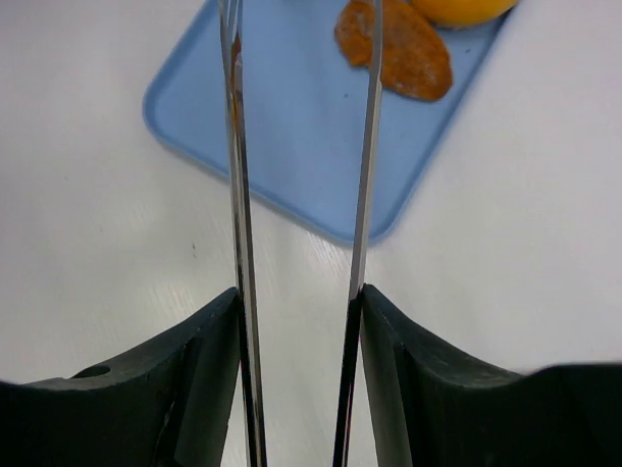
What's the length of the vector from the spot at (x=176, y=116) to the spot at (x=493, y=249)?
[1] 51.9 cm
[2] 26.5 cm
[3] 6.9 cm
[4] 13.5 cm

[2] 26.5 cm

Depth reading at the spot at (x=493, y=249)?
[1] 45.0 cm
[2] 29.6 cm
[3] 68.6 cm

[2] 29.6 cm

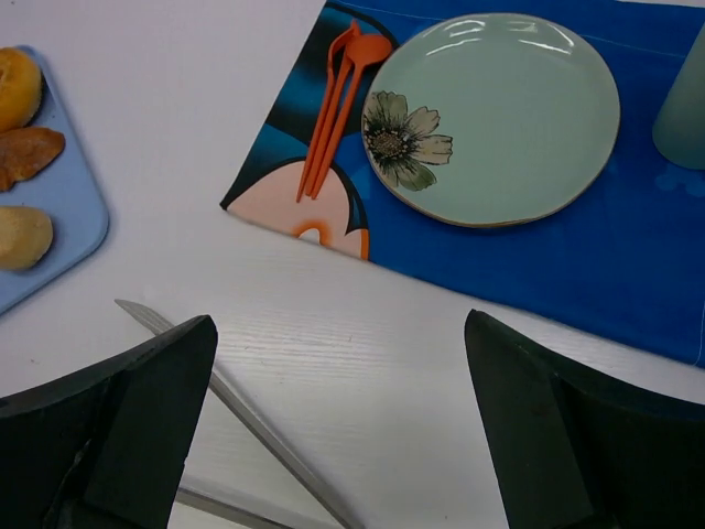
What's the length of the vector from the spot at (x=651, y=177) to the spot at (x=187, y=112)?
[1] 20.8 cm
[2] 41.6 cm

[2] 41.6 cm

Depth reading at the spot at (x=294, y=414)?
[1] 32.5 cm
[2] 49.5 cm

[1] 32.5 cm

